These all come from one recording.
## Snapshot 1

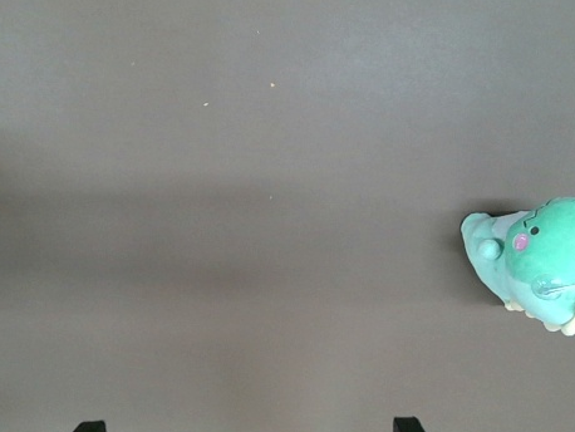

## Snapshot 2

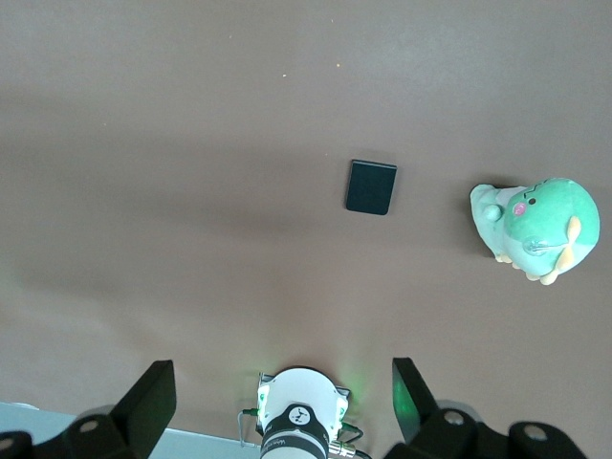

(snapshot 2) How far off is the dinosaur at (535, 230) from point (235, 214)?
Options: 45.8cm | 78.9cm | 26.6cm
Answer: 45.8cm
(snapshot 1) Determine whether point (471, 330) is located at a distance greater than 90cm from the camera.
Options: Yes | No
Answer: No
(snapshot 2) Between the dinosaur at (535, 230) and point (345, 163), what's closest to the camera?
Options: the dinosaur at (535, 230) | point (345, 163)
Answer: the dinosaur at (535, 230)
